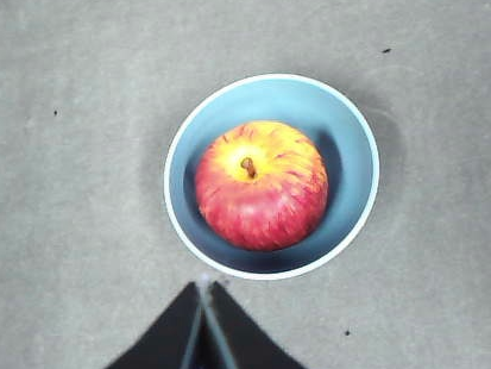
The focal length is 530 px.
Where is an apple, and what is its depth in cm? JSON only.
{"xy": [260, 185], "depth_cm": 28.5}
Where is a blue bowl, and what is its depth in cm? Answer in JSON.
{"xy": [350, 157], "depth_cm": 31.0}
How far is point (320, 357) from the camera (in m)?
0.317
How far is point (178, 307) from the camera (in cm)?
11.2
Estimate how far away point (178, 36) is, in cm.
40.9
